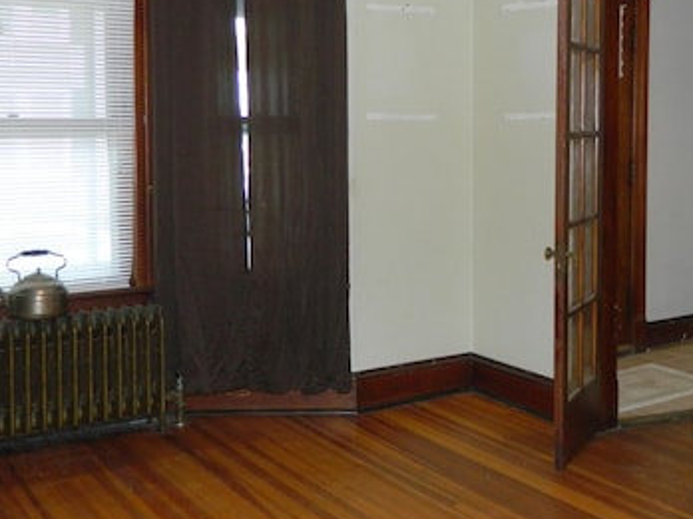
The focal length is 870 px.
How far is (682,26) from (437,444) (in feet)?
11.7

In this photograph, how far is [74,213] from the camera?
447 cm

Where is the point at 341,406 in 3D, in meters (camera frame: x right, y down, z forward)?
(-0.02, 0.76, 4.65)

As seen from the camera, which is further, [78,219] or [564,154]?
[78,219]

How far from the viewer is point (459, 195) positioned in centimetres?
487

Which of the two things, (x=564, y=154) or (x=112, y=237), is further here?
(x=112, y=237)

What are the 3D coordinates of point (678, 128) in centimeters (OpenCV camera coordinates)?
(234, -92, 593)

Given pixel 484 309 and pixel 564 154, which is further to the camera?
pixel 484 309

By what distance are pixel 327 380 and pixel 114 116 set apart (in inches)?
68.4

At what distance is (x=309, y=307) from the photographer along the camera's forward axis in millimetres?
4539

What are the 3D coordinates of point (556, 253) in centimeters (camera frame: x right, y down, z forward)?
(91, -3, 371)

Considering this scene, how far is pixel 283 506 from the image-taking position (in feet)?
11.8

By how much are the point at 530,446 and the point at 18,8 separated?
3198mm

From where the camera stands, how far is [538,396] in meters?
4.53

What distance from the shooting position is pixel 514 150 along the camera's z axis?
4581 mm

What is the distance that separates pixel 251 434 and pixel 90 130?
1.71 metres

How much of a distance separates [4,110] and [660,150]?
4145 mm

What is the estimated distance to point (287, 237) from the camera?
14.7ft

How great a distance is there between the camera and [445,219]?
4.84 metres

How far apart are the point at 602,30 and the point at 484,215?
127 cm

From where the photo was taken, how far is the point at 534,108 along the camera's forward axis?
4426 mm
